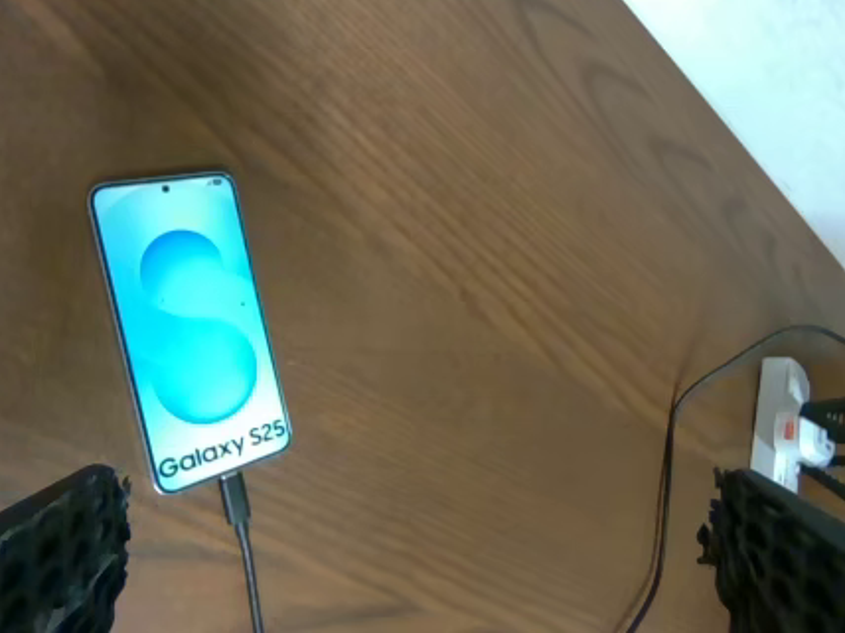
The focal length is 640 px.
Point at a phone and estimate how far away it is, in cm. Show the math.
Location: (210, 407)
Endpoints: (157, 177), (225, 471)
Size in the image = √((225 - 157)² + (471 - 177)²) = 302 px
Actual size ≈ 14.5 cm
Distance from the camera = focal length · actual size / size in the image = 640 · 14.5 / 302 = 30.7 cm
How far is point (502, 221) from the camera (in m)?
0.46
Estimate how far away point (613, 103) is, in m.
0.56
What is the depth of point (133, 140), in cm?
30.7
